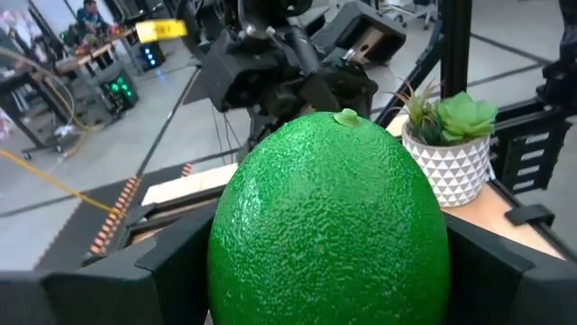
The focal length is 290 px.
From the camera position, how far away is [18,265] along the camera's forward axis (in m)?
2.080

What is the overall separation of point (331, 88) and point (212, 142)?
270.8cm

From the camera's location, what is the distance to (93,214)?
235.2 cm

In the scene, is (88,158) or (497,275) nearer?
(497,275)

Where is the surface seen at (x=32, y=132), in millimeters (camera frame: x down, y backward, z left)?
(-423, -3711, 3328)

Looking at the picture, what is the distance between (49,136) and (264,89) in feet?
15.692

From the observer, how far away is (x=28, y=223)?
250.0 centimetres

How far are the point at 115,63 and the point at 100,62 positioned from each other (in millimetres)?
210

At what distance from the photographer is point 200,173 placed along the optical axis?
78.8 centimetres

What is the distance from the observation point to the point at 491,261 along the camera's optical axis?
66 millimetres

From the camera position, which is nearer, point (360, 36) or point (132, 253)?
point (132, 253)

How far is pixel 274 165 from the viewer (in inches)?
2.93

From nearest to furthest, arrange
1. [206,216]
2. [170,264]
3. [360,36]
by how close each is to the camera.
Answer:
[170,264] → [206,216] → [360,36]

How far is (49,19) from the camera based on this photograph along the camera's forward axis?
13.332 ft

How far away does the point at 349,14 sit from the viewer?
186 millimetres

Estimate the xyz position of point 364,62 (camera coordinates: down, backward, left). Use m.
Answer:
(-0.077, -0.220, -0.056)

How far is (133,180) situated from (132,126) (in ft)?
4.507

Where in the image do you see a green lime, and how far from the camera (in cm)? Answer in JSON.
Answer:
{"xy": [329, 225], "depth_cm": 6.5}
